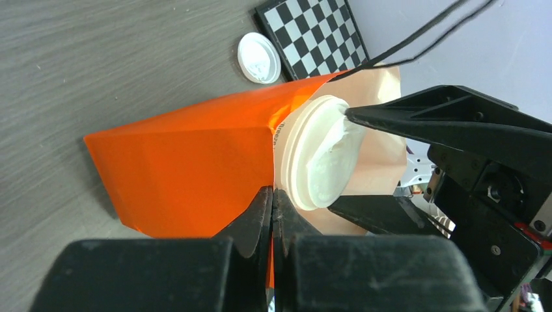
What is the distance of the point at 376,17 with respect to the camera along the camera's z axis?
700mm

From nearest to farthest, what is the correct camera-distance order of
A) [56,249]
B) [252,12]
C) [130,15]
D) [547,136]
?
[547,136] → [56,249] → [130,15] → [252,12]

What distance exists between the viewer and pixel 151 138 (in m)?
0.210

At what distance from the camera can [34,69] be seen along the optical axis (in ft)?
0.981

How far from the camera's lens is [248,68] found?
1.595 ft

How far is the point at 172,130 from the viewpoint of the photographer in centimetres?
18.9

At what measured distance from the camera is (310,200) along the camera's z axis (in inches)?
7.81

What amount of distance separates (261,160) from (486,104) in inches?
5.65

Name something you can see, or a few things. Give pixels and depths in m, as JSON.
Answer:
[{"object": "loose lid", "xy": [259, 57], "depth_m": 0.509}]

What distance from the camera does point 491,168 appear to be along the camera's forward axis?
179 millimetres

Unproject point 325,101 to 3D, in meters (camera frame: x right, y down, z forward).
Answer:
(0.034, -0.038, 0.192)

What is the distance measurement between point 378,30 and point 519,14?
27.8 centimetres

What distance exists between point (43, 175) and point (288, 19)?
1.546ft

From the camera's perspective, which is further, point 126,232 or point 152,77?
point 152,77

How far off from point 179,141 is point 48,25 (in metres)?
0.264

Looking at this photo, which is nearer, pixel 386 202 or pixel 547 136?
pixel 547 136

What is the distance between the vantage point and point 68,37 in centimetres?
32.1

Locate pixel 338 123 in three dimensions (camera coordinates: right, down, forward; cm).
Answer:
(4.4, -2.4, 19.5)
